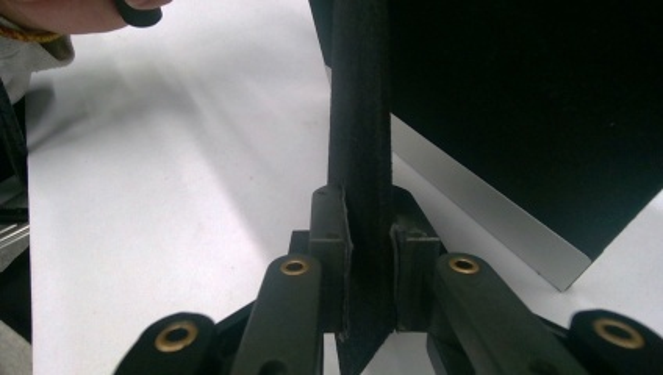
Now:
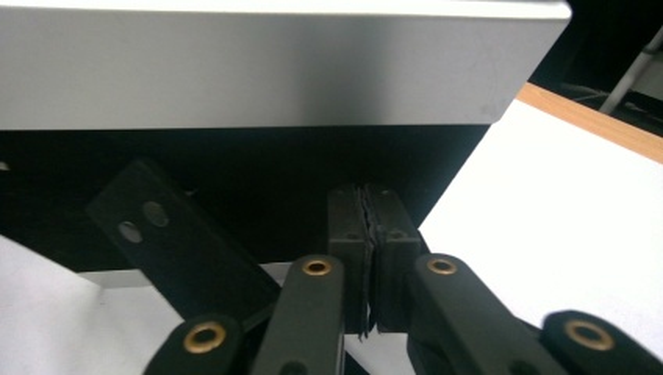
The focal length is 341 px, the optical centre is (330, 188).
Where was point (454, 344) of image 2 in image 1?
on the gripper
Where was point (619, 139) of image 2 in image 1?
out of view
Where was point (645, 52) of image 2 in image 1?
out of view
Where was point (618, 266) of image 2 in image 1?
out of view
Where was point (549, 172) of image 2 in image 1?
out of view
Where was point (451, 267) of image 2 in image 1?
on the gripper
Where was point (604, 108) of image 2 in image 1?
out of view
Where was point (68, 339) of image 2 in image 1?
[228, 205]
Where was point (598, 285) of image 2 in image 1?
out of view
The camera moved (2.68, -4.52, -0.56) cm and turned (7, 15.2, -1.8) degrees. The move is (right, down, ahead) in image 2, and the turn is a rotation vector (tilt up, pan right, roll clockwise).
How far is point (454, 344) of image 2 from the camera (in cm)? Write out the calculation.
Same point in image 1: it moves with the camera, so can't triangulate
Estimated depth: about 5.4 cm
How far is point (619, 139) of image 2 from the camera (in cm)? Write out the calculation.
Same point in image 1: out of view, so can't triangulate
Estimated depth: about 32.6 cm
